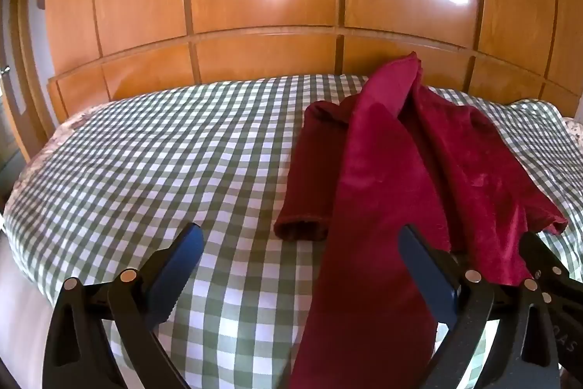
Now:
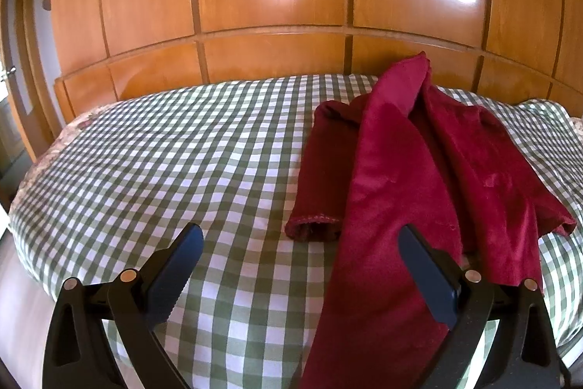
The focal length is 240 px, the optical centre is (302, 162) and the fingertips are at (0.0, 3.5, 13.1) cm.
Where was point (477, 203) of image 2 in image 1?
[466, 203]
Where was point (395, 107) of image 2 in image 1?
[384, 107]
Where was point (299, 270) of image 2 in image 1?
[287, 269]
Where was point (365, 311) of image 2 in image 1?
[352, 309]
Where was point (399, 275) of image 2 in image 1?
[387, 273]
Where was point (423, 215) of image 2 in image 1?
[410, 215]
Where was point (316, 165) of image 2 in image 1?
[306, 165]
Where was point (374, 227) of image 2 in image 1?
[361, 227]
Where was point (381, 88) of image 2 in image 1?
[370, 89]
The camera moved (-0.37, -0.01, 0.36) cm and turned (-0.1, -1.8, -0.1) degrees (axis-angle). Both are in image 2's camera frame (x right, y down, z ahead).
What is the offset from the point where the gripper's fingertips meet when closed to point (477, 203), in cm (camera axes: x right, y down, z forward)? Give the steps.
Same point in image 1: (466, 203)
Lens distortion: too large to triangulate
Depth ≈ 19.8 cm
Right of the camera ≈ 18.2 cm
Down from the camera ≈ 4.3 cm
From the fingertips = (right, down, depth) − fingertips = (18.2, 4.3, 19.8) − (0.0, 3.5, 13.1) = (18.2, 0.8, 6.7) cm
Between the fingers? no
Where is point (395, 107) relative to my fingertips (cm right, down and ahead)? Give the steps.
Same point in image 1: (384, 107)
Lens distortion: small
With the camera's turn undone = (384, 107) rotated by (0.1, 1.8, 0.1) degrees = (393, 106)
Disparity in x = 393 − 395 = -2 px, too small to triangulate
Depth ≈ 30.5 cm
Right of the camera ≈ 12.7 cm
Down from the camera ≈ -7.5 cm
From the fingertips = (right, down, depth) − fingertips = (12.7, -7.5, 30.5) − (0.0, 3.5, 13.1) = (12.7, -11.0, 17.4) cm
Between the fingers? no
